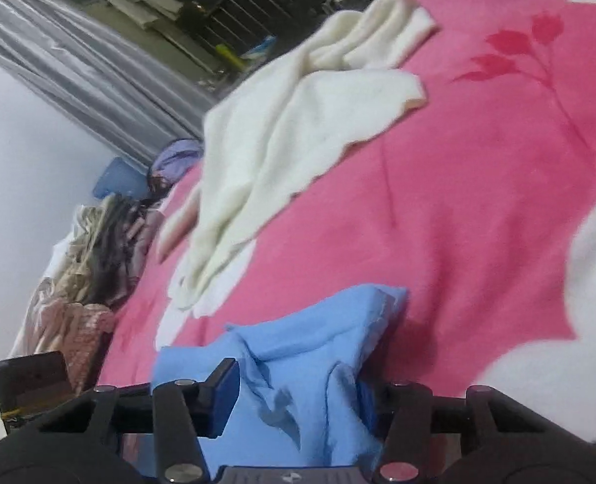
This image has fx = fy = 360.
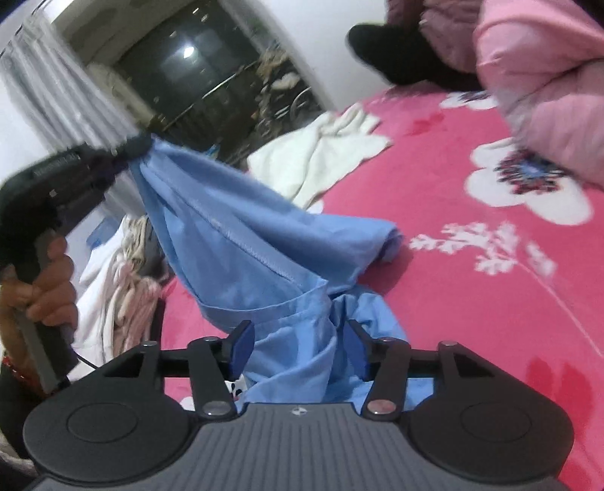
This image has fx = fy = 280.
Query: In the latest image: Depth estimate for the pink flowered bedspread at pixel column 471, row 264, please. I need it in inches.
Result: 10.1in
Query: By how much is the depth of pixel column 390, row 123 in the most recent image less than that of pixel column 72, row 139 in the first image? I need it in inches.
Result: 40.4in
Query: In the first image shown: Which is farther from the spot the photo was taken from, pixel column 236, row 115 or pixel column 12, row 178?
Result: pixel column 12, row 178
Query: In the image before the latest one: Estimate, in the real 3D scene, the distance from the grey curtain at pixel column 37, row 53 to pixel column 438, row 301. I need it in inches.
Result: 79.2in
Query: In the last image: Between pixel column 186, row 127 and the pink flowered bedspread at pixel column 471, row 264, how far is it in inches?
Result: 141.9in
